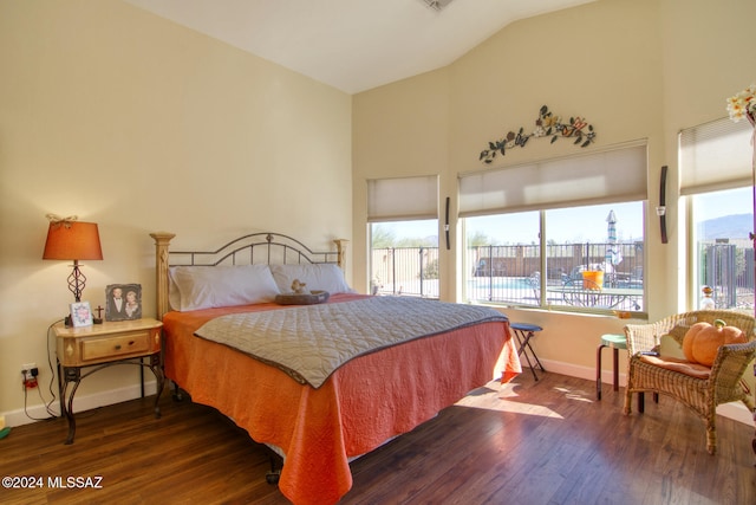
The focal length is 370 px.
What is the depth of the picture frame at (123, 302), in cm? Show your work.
Endpoints: (123, 284), (123, 320)
Physical size ~ 27.7 cm
Apparent size = 320 - 284 = 36 px
Depth = focal length * physical size / apparent size = 370 * 27.7 / 36 = 284.7 cm
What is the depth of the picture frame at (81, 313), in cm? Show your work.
Endpoints: (81, 301), (81, 327)
Physical size ~ 18.0 cm
Apparent size = 327 - 301 = 26 px
Depth = focal length * physical size / apparent size = 370 * 18.0 / 26 = 256.2 cm
